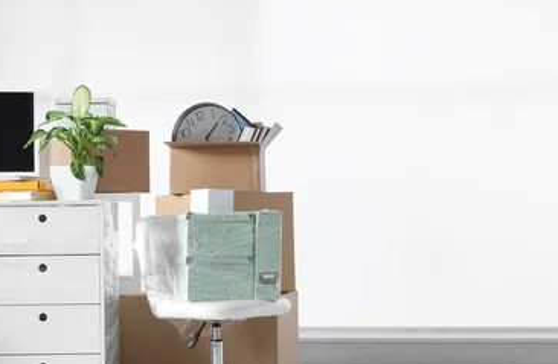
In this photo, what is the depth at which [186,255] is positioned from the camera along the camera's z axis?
11.7 feet

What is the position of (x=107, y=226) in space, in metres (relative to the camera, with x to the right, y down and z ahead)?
(-0.60, 0.16, 3.77)

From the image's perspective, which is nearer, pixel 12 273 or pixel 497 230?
pixel 12 273

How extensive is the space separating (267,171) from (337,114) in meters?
0.41

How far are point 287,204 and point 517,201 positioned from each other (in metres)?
1.19

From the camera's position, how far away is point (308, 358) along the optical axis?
16.2 feet

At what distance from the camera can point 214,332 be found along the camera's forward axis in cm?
372

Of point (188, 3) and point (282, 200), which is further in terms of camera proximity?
point (188, 3)

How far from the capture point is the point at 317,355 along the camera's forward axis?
16.1 feet

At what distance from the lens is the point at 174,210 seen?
13.6ft

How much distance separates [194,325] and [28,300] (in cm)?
64

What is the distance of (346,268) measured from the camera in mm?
4859

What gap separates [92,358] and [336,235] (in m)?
1.52

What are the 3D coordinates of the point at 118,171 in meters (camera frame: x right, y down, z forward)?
(-0.63, -0.04, 4.18)

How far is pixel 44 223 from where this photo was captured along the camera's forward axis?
3.73 m

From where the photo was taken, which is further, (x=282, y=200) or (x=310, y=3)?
(x=310, y=3)

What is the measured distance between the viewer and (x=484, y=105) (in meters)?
4.83

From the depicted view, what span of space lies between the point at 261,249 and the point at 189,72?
1558mm

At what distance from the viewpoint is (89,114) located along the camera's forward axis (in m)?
3.88

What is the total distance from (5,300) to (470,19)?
2421 millimetres

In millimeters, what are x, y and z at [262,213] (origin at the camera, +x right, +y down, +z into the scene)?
(-54, 109, 3654)
